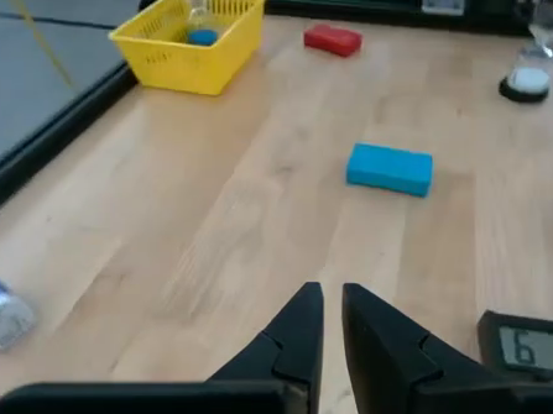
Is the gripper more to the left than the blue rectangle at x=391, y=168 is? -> yes
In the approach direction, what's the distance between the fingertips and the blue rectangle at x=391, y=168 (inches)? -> 8.0
